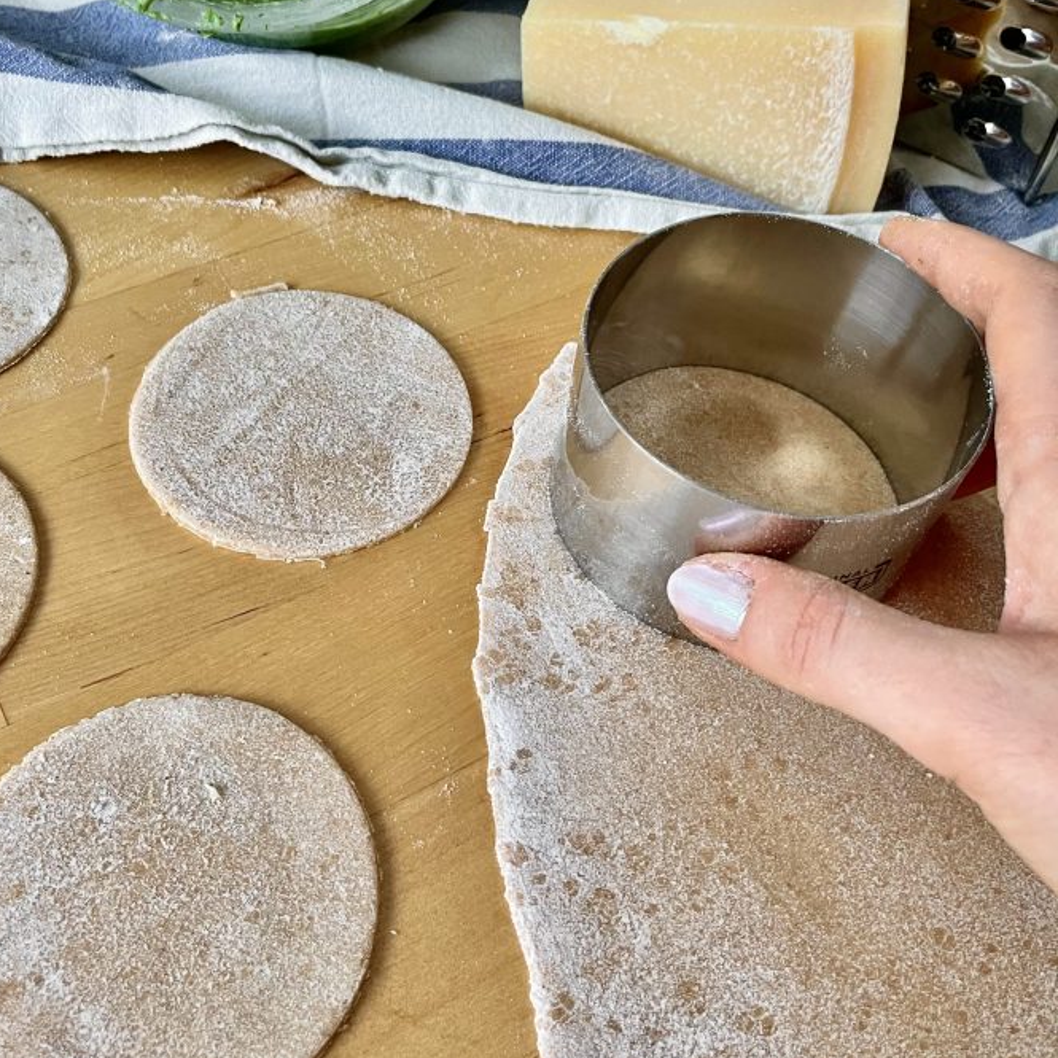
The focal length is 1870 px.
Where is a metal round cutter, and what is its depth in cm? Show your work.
Location: (796, 344)
Opposite edges: (552, 484), (969, 325)
Size in pixels = sqrt((969 - 552)^2 + (484 - 325)^2) = 446 px
True size ≈ 8.4 cm
Depth = focal length * true size / size in pixels = 1870 * 8.4 / 446 = 35.2 cm
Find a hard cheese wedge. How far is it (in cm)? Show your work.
Location: (731, 53)
Opposite edges: (525, 16), (901, 81)
Size in pixels = sqrt((901 - 525)^2 + (81 - 16)^2) = 382 px
True size ≈ 8.0 cm
Depth = focal length * true size / size in pixels = 1870 * 8.0 / 382 = 39.2 cm
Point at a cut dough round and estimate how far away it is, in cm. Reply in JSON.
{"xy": [155, 921], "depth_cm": 30.6}
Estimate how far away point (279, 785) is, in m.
0.321
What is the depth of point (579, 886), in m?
0.311
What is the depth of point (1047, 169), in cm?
41.4
